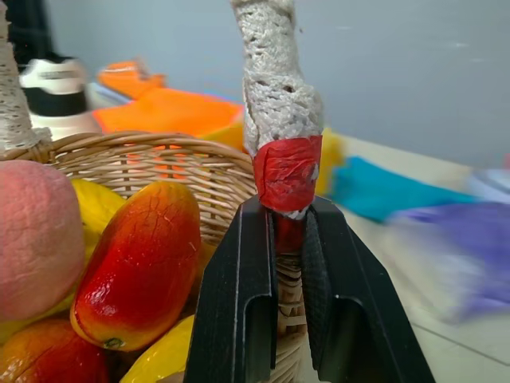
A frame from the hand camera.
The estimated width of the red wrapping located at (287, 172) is 1.5cm.
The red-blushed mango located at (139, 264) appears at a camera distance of 12.0cm.
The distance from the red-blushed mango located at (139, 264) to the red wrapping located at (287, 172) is 7.7cm.
